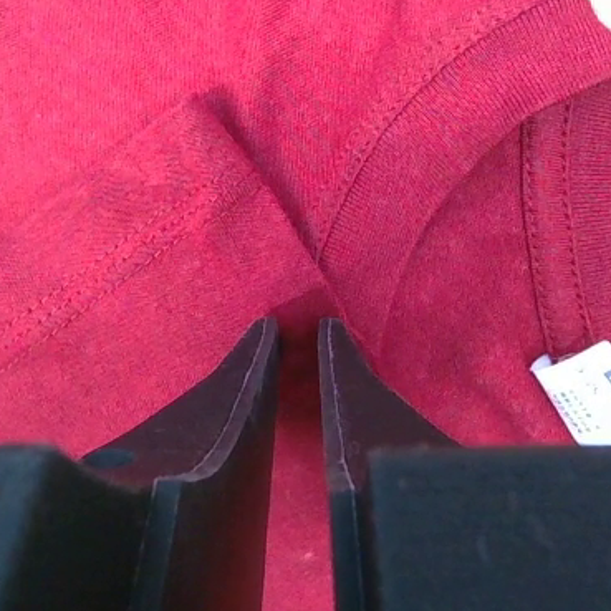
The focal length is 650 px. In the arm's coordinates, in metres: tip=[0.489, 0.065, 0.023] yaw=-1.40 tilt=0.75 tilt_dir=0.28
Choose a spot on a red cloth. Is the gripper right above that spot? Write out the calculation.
Red cloth: at (126, 105)
Spot straight below the gripper: (300, 330)
Gap right in the picture ≈ -0.039 m
Gap up in the picture ≈ 0.053 m
Picture right, in the arm's axes = (cos(yaw), sin(yaw)) = (cos(-1.40), sin(-1.40)) = (0.170, -0.985)
Picture up, in the arm's axes = (-sin(yaw), cos(yaw)) = (0.985, 0.170)
Move = gap right × picture right + gap up × picture up = -0.039 × (0.170, -0.985) + 0.053 × (0.985, 0.170) = (0.046, 0.047) m
Goal = tip + move = (0.489, 0.065) + (0.046, 0.047) = (0.535, 0.112) m
Distance to move = √(0.046² + 0.047²) = 0.066 m
Lined up (within 0.02 m)? 0.066 ≥ 0.02, so no
